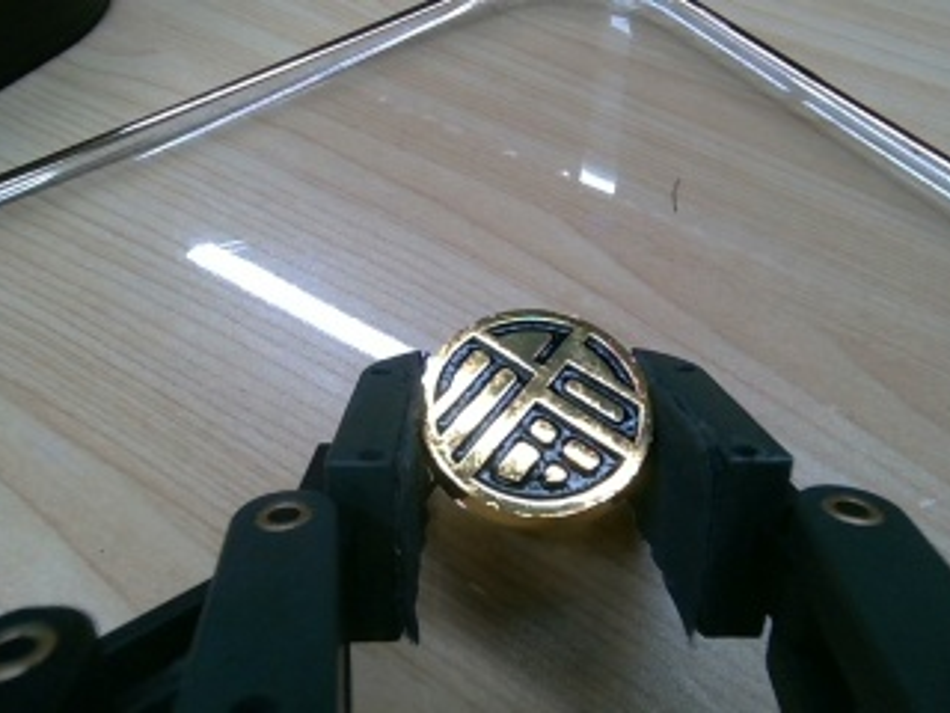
Operator: Depth reading at the round gold-and-black knob @ column 535, row 414? Roughly is fine.
Robot: 85 millimetres
Operator: Quick check: width of the round gold-and-black knob @ column 535, row 414? Roughly is fine.
Robot: 30 millimetres
